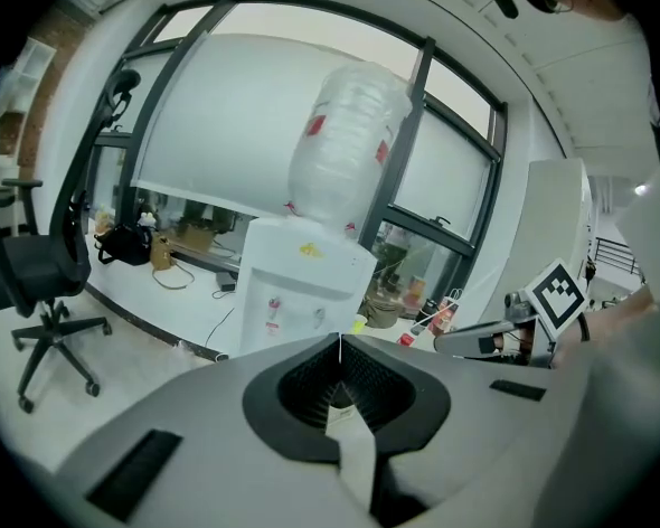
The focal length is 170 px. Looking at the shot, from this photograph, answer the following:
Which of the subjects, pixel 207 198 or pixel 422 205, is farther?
pixel 422 205

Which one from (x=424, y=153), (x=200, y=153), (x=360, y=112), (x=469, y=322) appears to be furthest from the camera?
(x=469, y=322)

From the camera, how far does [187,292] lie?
681 mm

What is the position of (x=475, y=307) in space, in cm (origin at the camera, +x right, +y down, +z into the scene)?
(107.7, 33.3, 99.5)

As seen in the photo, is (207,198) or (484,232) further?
(484,232)

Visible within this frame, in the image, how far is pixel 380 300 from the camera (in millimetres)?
1255

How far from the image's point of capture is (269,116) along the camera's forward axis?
0.747 metres

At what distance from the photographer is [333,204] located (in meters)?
0.389

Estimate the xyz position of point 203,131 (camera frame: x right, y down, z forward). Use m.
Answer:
(-0.782, -0.790, 0.719)

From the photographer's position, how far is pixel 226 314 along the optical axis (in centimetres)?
71.2

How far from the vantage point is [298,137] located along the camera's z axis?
80.2 centimetres

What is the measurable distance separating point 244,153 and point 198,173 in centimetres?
32.0

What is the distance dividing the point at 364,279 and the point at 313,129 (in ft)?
1.264

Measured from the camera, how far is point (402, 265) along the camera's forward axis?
119.2cm

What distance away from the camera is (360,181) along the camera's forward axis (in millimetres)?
378

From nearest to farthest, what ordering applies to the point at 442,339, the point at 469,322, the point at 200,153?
the point at 442,339 → the point at 200,153 → the point at 469,322

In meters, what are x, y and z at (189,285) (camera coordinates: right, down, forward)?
(-0.716, 0.117, 0.727)

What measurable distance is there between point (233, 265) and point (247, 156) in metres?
0.661

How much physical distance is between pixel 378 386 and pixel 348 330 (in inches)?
15.60

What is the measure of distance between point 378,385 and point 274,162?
1.046 meters

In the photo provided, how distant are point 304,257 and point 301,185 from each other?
0.593ft

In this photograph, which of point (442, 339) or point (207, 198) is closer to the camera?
point (442, 339)

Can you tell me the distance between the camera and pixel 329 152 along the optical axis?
34.0 cm
